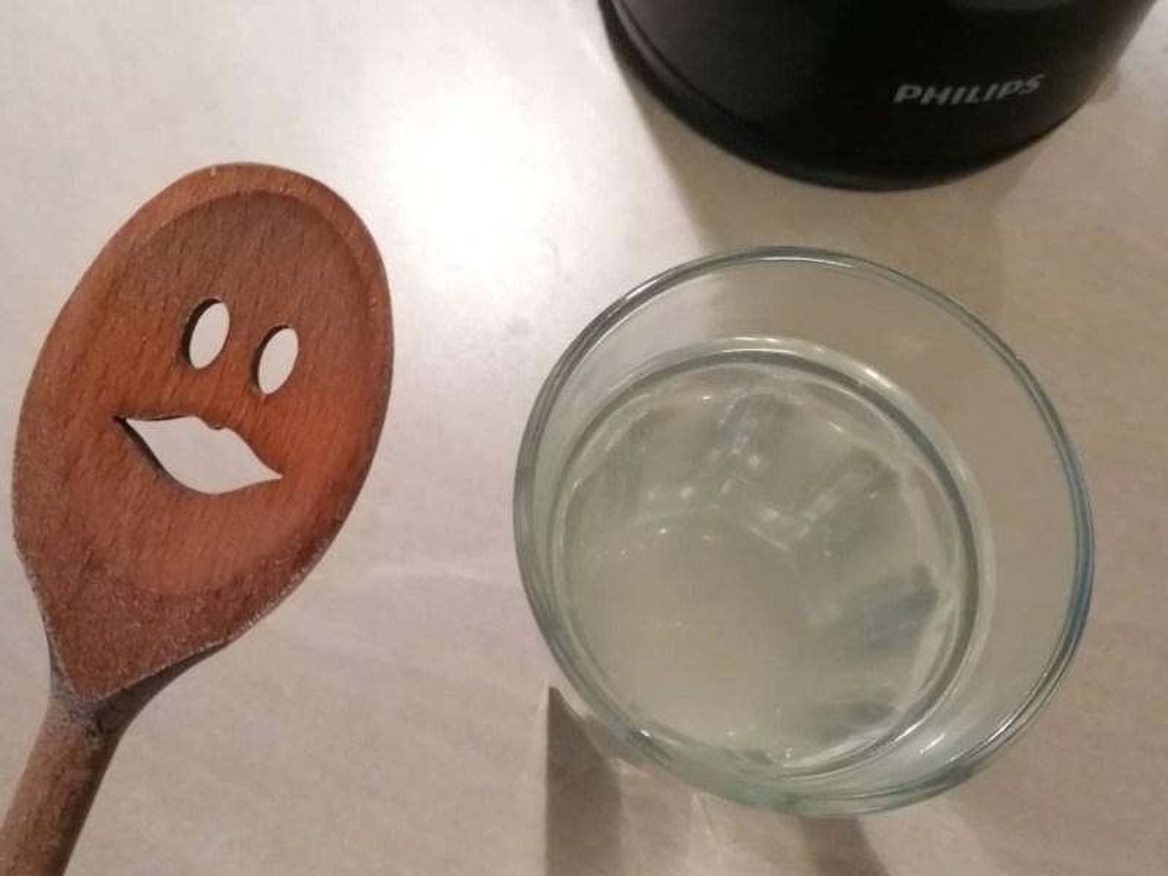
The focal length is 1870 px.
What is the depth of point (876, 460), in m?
0.295
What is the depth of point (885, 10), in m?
0.257
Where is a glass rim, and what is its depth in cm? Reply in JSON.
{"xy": [1038, 403], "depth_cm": 26.4}
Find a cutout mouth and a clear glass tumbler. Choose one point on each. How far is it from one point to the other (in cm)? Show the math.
Cutout mouth: pixel (197, 453), depth ≈ 29.4 cm
Clear glass tumbler: pixel (800, 533), depth ≈ 29.2 cm
Offset across the image ≈ 9.5 cm
Depth offset = 29.4 - 29.2 = 0.2 cm
Total distance = √(offset across the image² + depth offset²) = √(9.5² + 0.2²) = 9.5 cm
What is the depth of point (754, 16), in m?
0.270
